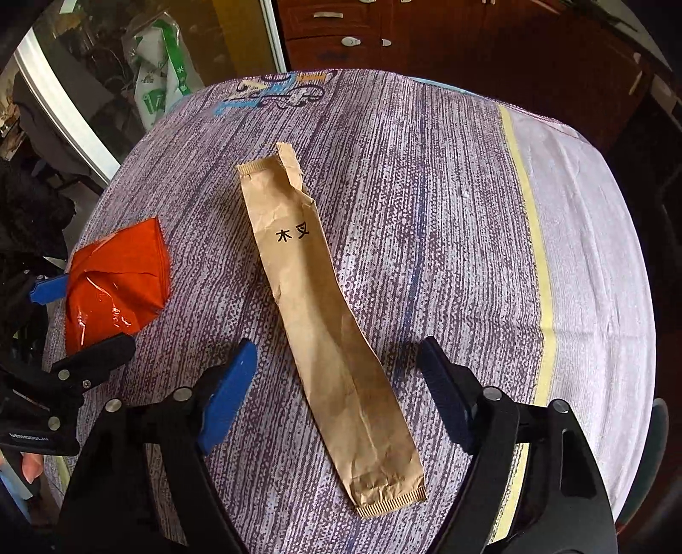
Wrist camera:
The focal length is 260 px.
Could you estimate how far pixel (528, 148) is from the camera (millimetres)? 170 mm
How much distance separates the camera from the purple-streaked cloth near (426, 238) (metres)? 0.137 m
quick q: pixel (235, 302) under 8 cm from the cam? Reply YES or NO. NO
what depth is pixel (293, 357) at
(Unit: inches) 4.8 in
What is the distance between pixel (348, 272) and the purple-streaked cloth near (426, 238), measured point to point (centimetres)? 4.7 cm
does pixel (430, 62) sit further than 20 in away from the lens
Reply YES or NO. YES
